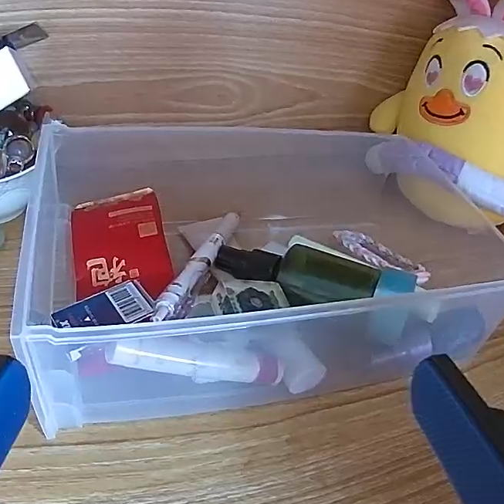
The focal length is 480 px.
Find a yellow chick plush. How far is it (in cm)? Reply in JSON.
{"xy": [481, 130], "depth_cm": 30.5}
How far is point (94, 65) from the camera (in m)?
0.340
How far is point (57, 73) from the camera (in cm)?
33.5
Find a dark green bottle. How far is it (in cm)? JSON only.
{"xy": [326, 274], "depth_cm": 23.8}
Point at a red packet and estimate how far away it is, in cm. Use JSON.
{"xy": [120, 245], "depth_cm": 26.3}
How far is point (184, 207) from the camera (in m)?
0.326
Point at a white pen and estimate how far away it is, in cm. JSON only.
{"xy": [199, 268], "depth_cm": 25.0}
